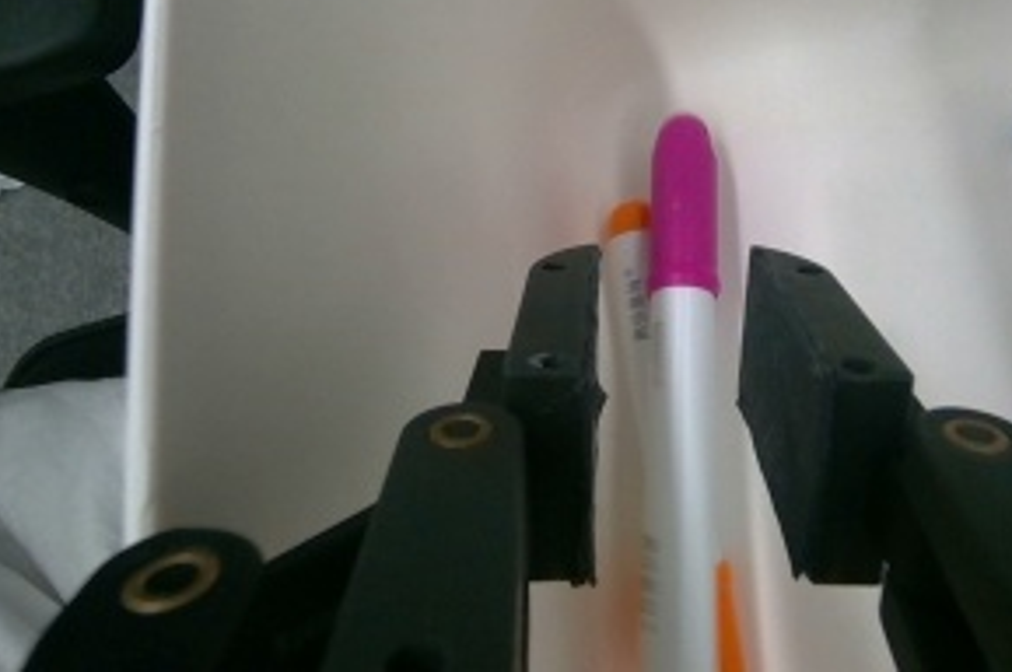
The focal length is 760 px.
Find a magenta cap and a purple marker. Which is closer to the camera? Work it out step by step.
Magenta cap: pixel (684, 162), depth ≈ 18.7 cm
Purple marker: pixel (684, 554), depth ≈ 15.5 cm
Depths: 15.5 < 18.7
Answer: purple marker
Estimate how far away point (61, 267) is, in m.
1.037
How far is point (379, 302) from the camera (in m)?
0.095
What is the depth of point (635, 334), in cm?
18.0
